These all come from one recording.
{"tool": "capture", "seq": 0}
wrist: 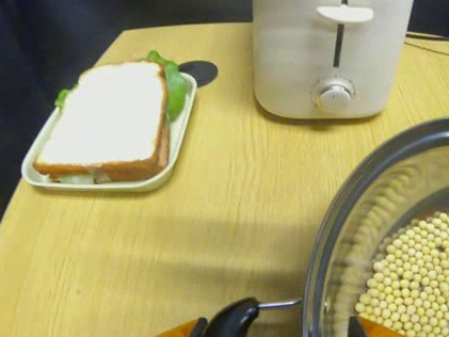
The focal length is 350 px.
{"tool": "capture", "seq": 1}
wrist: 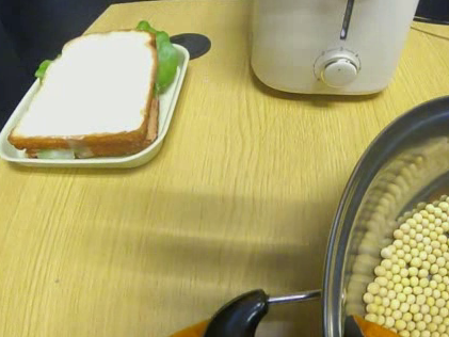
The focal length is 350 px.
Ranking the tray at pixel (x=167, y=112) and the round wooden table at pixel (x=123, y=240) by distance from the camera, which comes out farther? tray
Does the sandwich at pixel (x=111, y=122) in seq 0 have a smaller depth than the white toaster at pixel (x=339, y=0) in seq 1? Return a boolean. false
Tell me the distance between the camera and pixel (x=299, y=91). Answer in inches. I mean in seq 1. 9.6
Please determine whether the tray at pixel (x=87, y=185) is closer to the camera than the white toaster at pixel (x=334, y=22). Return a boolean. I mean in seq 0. false
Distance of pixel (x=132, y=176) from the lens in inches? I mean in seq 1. 8.4
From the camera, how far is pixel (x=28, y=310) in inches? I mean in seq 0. 7.3
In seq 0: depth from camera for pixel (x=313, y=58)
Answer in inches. 8.6
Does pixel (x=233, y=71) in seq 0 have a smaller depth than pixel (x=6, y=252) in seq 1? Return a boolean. false
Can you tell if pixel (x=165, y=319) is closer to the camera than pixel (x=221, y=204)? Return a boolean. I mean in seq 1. true
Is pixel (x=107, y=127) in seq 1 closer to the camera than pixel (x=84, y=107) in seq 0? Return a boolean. true
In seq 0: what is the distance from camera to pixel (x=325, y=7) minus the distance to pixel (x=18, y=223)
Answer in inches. -1.9
